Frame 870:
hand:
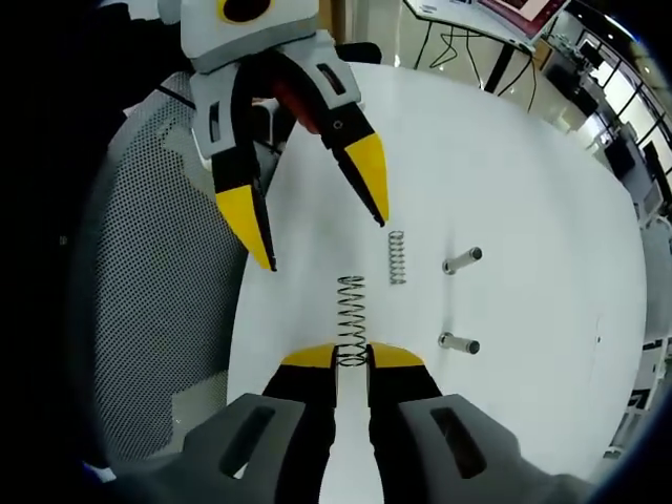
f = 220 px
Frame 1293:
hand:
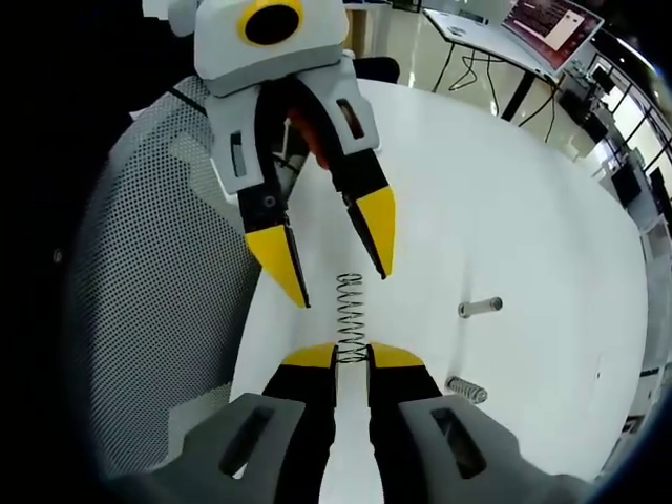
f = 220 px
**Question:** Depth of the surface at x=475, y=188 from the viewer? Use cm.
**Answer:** approximately 25.3 cm

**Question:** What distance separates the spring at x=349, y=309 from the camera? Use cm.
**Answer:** approximately 20.5 cm

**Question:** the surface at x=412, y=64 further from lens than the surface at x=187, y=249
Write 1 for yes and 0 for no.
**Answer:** 1

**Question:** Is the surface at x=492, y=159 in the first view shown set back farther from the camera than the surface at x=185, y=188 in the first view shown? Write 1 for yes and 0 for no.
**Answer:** 1

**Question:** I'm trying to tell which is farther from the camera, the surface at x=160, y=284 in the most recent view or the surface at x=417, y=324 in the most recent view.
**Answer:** the surface at x=417, y=324 in the most recent view

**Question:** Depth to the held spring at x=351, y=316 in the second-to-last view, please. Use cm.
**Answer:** approximately 20.6 cm

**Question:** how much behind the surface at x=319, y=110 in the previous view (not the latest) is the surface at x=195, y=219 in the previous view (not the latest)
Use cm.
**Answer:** approximately 9.3 cm

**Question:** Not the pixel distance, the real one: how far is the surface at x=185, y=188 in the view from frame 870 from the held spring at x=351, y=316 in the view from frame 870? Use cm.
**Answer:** approximately 20.9 cm

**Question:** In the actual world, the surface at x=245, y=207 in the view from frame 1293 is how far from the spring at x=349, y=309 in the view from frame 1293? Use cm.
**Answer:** approximately 14.0 cm

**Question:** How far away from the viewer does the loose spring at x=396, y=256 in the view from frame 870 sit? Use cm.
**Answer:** approximately 22.1 cm

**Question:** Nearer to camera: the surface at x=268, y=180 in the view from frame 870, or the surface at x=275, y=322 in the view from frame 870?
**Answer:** the surface at x=275, y=322 in the view from frame 870

